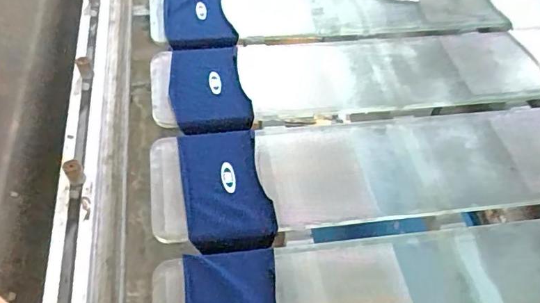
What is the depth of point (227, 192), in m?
0.736
